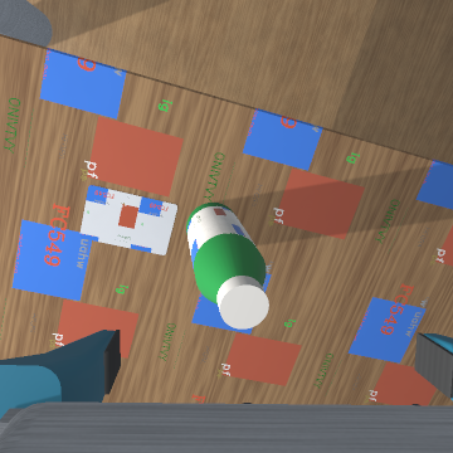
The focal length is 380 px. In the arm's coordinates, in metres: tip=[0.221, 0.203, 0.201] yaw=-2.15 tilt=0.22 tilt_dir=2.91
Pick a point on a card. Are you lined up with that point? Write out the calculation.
Card: at (127, 220)
Going straight down, the gripper lands at: (202, 198)
Offset right in the picture ≈ -0.073 m
Offset up in the picture ≈ -0.022 m
Picture right, in the arm's axes = (cos(yaw), sin(yaw)) = (cos(-2.15), sin(-2.15)) = (-0.547, -0.837)
Picture up, in the arm's axes = (-sin(yaw), cos(yaw)) = (0.837, -0.547)
Move = offset right * picture right + offset up * picture up = -0.073 * (-0.547, -0.837) + (-0.022) * (0.837, -0.547) = (0.022, 0.073) m
Target = tip + move = (0.221, 0.203) + (0.022, 0.073) = (0.243, 0.276) m
Distance to move = sqrt(0.022^2 + 0.073^2) = 0.076 m
Lined up (within 0.02 m)? 0.076 >= 0.02, so no
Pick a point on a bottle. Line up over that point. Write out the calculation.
Bottle: at (227, 264)
Going straight down, the gripper lands at: (202, 198)
Offset right in the picture ≈ 0.003 m
Offset up in the picture ≈ -0.014 m
Picture right, in the arm's axes = (cos(yaw), sin(yaw)) = (cos(-2.15), sin(-2.15)) = (-0.547, -0.837)
Picture up, in the arm's axes = (-sin(yaw), cos(yaw)) = (0.837, -0.547)
Move = offset right * picture right + offset up * picture up = 0.003 * (-0.547, -0.837) + (-0.014) * (0.837, -0.547) = (-0.013, 0.005) m
Target = tip + move = (0.221, 0.203) + (-0.013, 0.005) = (0.208, 0.208) m
Distance to move = sqrt((-0.013)^2 + 0.005^2) = 0.014 m
Lined up to begin with (within 0.02 m)? 0.014 < 0.02, so yes
